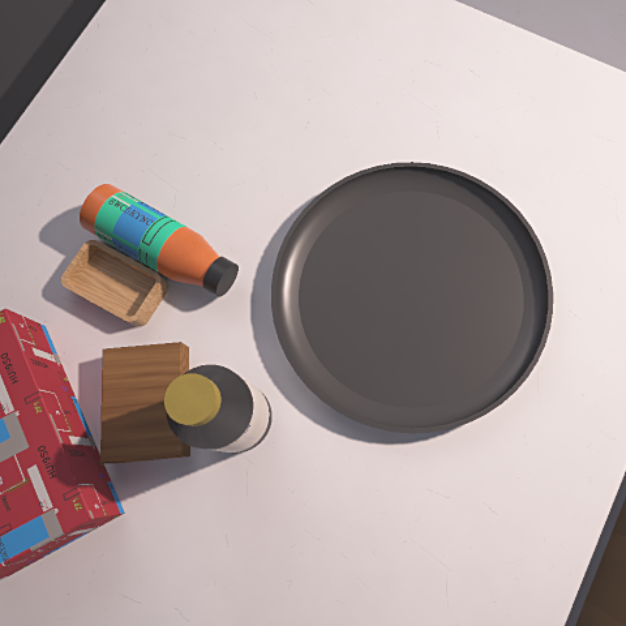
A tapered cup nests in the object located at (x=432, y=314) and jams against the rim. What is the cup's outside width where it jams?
21.8 cm
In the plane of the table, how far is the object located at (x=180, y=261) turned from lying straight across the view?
31 degrees
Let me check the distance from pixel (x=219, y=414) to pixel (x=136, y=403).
12.6 cm
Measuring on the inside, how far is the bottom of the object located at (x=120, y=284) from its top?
1.5 cm
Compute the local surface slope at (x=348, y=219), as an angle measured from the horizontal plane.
0 degrees
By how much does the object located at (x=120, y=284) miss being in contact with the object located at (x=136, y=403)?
2.1 cm
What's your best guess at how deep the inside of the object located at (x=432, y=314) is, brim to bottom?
1.3 cm
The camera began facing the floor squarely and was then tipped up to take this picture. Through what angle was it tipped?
16 degrees
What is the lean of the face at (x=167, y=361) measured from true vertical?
90 degrees
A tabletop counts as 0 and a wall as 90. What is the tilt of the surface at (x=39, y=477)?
0 degrees
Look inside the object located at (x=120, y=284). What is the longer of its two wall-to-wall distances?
6.6 cm
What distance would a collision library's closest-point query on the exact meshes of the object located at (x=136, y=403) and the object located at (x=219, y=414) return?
1.0 cm
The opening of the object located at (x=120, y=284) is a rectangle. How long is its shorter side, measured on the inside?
3.7 cm
